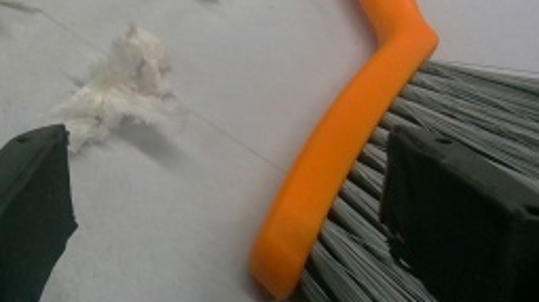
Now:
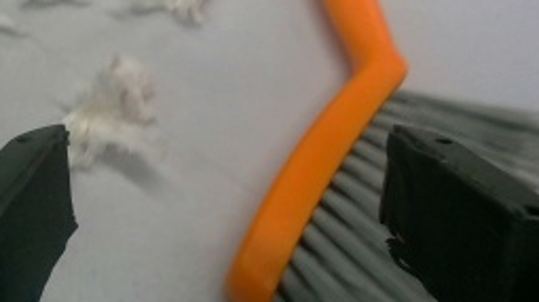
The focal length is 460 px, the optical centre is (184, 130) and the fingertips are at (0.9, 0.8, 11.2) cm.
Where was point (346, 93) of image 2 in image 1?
[371, 67]
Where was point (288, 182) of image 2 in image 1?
[313, 156]
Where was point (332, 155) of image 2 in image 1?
[358, 130]
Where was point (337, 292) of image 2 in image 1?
[370, 269]
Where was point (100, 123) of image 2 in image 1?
[115, 95]
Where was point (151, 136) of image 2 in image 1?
[168, 108]
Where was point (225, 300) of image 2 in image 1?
[248, 278]
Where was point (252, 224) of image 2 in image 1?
[276, 201]
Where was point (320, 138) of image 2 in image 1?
[344, 113]
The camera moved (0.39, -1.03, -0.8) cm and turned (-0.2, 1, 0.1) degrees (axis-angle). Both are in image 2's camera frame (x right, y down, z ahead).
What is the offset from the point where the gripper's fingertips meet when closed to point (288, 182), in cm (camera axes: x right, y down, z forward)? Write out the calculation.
Same point in image 1: (313, 156)
Lens distortion: small
Without the rotation = (313, 156) rotated by (0.2, -1, -0.1) degrees = (304, 154)
Disparity in y = 154 − 182 = -28 px
Pixels from centre = 154 − 130 = 24 px
Depth = (focal length × move down − pixels from centre × move ahead) / disparity = (460 × (-1.03) − 24 × (-0.8)) / (-28) = (-473.8 − (-19.2)) / (-28) = -454.6 / (-28) = 16.2 cm
Right of the camera = (x − centre x) × depth / focal length = (288 − 184) × 16.2 / 460 = 3.7 cm
Down from the camera = (y − centre y) × depth / focal length = (182 − 130) × 16.2 / 460 = 1.8 cm
From the fingertips = (right, down, depth) − fingertips = (3.7, 1.8, 16.2) − (0.9, 0.8, 11.2) = (2.8, 1.0, 5.0) cm
Would the fingertips close on that exact spot? no
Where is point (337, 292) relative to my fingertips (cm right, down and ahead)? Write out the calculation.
Same point in image 1: (370, 269)
Lens distortion: small
Without the rotation = (370, 269) rotated by (0.2, -1, -0.1) degrees = (361, 266)
Disparity in y = 266 − 292 = -26 px
Pixels from centre = 266 − 130 = 136 px
Depth = (focal length × move down − pixels from centre × move ahead) / disparity = (460 × (-1.03) − 136 × (-0.8)) / (-26) = (-473.8 − (-108.8)) / (-26) = -365 / (-26) = 14.0 cm
Right of the camera = (x − centre x) × depth / focal length = (337 − 184) × 14.0 / 460 = 4.7 cm
Down from the camera = (y − centre y) × depth / focal length = (292 − 130) × 14.0 / 460 = 4.9 cm
From the fingertips = (right, down, depth) − fingertips = (4.7, 4.9, 14.0) − (0.9, 0.8, 11.2) = (3.8, 4.1, 2.8) cm
Would the fingertips close on that exact spot? no
